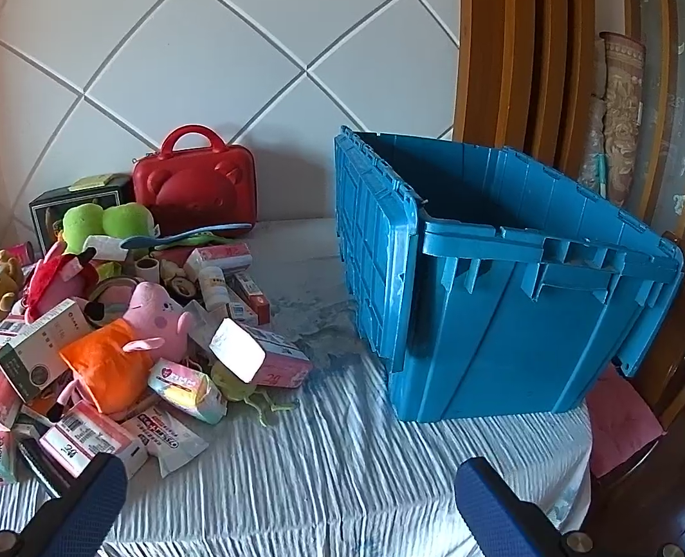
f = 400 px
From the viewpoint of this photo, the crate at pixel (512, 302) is 15.5 inches away.
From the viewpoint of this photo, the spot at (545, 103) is 39.8 inches away.
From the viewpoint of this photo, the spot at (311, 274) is 33.1 inches away.
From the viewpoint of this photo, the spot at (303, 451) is 17.6 inches away.
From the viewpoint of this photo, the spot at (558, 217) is 25.5 inches away.
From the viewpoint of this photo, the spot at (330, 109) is 40.5 inches away.
